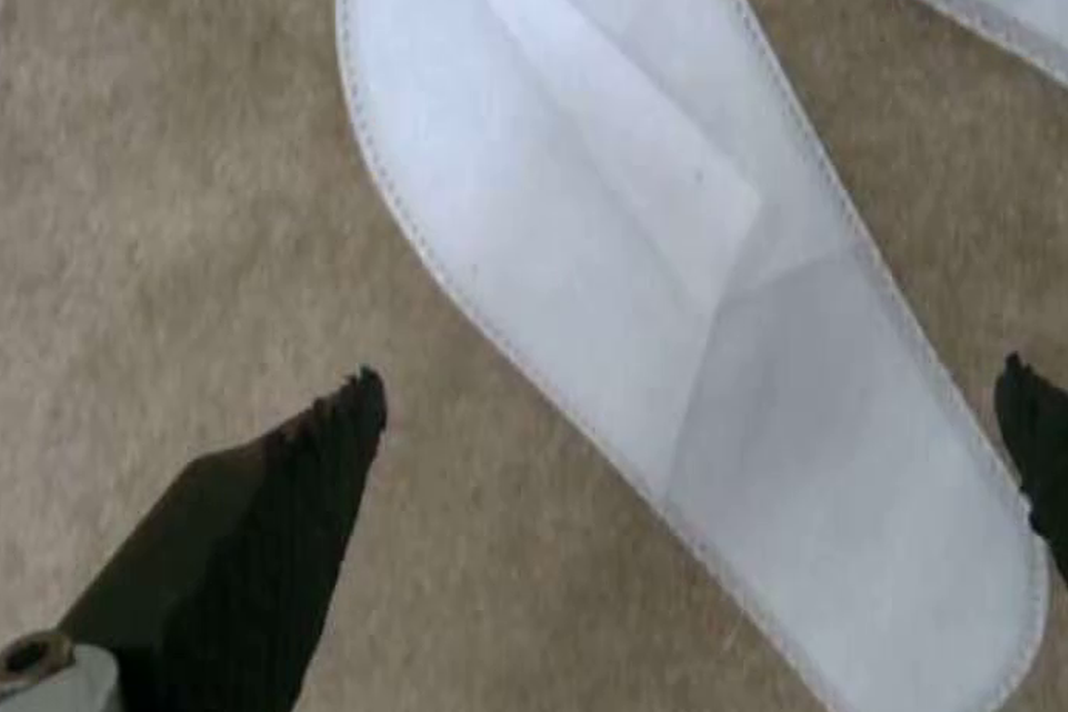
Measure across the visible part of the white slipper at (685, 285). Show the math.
True size: about 11.0 cm
Edges: (525, 374), (846, 197)
Size in the image = sqrt((846 - 525)^2 + (374 - 197)^2) = 367 px
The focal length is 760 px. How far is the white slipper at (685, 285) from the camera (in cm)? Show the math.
Depth = focal length * true size / size in the image = 760 * 11.0 / 367 = 22.8 cm
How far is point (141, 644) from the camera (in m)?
0.07
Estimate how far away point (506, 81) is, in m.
0.23
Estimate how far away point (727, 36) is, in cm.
22.6
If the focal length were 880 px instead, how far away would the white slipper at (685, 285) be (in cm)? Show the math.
Depth = focal length * true size / size in the image = 880 * 11.0 / 367 = 26.4 cm
